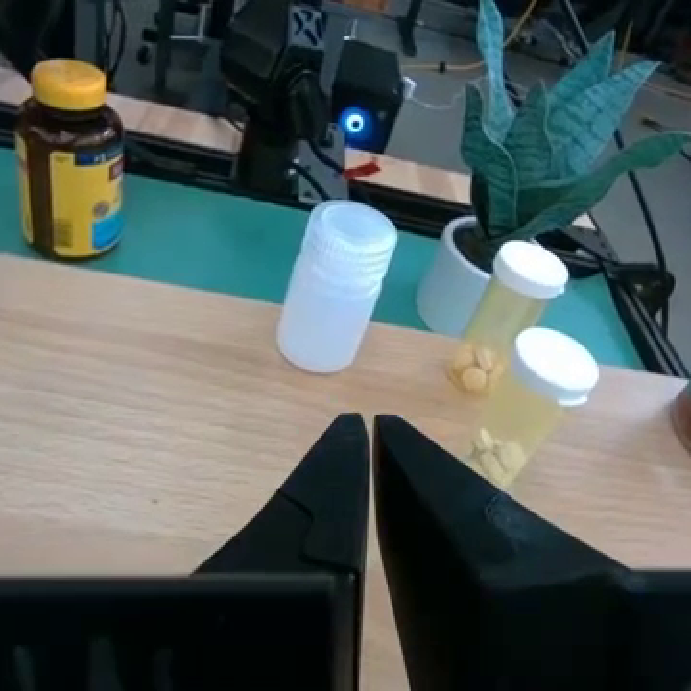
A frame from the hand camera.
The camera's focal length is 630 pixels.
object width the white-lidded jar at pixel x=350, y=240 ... 32 mm.
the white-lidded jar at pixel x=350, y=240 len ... 66 mm.
